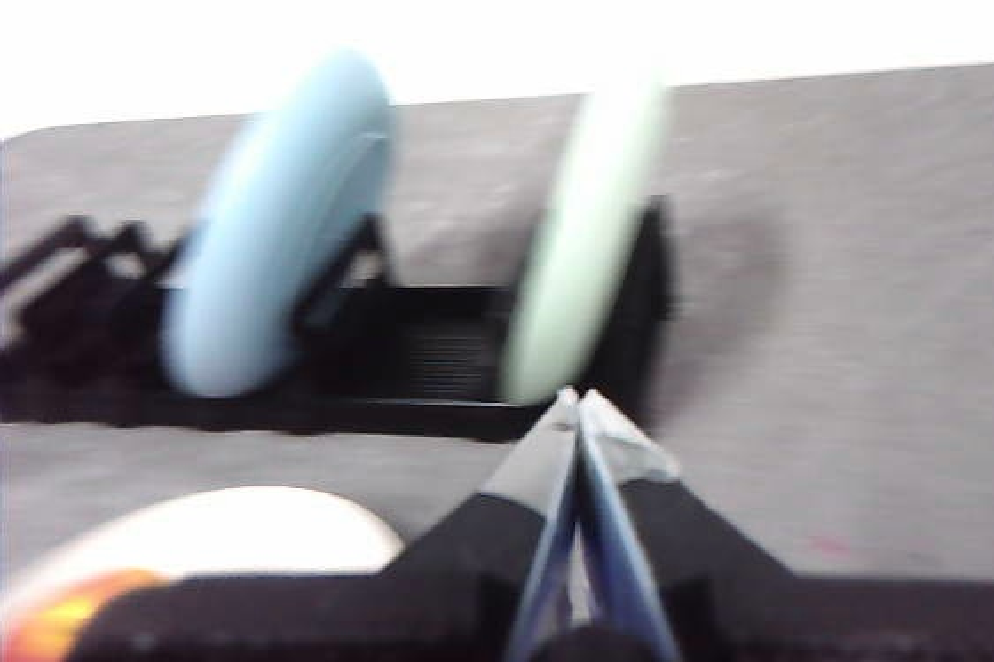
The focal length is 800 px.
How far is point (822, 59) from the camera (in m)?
0.744
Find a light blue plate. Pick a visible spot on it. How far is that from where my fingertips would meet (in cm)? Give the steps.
Where the fingertips would meet: pixel (579, 418), depth ≈ 13.4 cm
Light blue plate: pixel (304, 169), depth ≈ 34.7 cm
Forward = object depth − fingertip depth = 34.7 − 13.4 = 21.3 cm
Right of the fingertips ≈ -11.9 cm
Down from the fingertips ≈ -6.7 cm
Straight-line distance = √(forward² + right² + down²) = √(21.3² + (-11.9)² + (-6.7)²) = 25.3 cm
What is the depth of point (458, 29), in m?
0.805
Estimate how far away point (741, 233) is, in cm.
53.6
